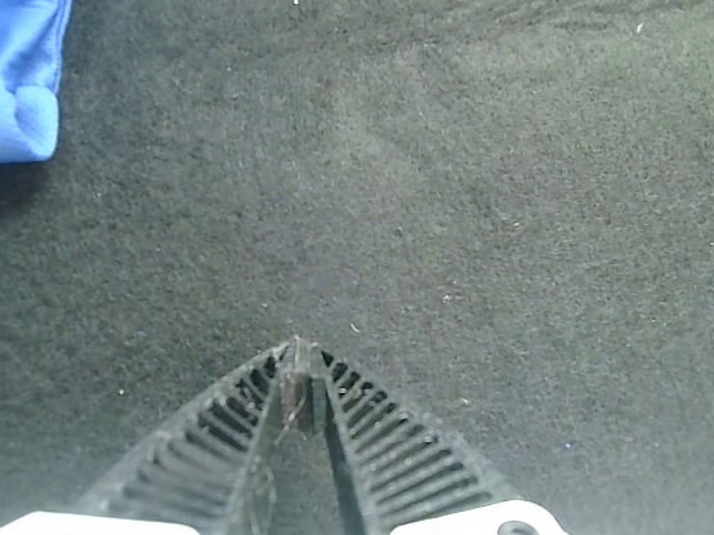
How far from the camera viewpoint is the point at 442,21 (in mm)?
154

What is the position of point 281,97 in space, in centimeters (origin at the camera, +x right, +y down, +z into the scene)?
(-1.9, -4.2, 14.4)

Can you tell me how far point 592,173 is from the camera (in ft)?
0.49

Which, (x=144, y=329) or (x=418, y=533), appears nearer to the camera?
(x=418, y=533)

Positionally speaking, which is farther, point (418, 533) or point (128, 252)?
point (128, 252)

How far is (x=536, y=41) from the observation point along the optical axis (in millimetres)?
156

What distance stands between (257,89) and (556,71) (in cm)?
7.9

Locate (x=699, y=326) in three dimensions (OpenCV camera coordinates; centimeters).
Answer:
(8.4, 1.5, 14.4)

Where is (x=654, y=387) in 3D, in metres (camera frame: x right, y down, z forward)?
(0.071, 0.029, 0.140)

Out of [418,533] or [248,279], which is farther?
[248,279]

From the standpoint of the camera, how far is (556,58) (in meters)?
0.16

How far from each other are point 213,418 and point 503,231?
8.3cm

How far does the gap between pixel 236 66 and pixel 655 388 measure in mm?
128

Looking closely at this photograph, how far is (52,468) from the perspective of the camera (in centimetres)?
12.1

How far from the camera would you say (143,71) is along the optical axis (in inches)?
5.56

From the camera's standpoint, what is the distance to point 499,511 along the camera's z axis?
8.0 centimetres

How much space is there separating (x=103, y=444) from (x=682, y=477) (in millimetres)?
130

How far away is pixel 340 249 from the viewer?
5.40 inches

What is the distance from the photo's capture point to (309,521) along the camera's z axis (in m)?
0.12

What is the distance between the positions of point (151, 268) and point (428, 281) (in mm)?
64

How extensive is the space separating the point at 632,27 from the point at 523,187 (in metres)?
0.06
